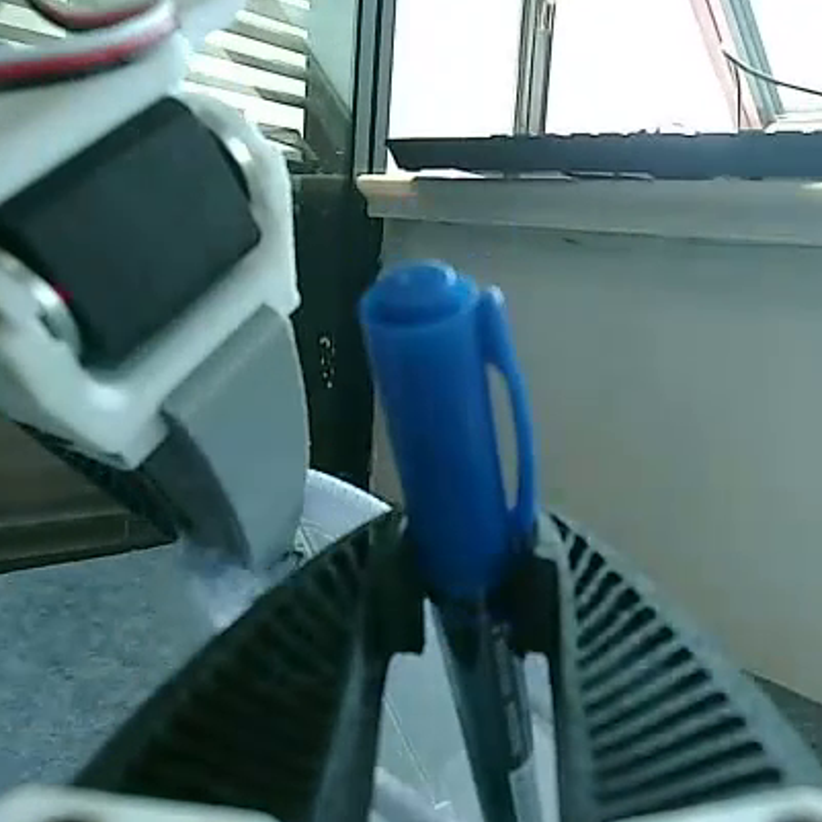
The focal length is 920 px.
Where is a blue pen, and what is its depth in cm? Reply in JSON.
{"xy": [433, 331], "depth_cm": 10.3}
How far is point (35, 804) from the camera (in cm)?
7.0
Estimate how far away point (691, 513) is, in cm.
55.4
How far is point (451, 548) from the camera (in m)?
0.12
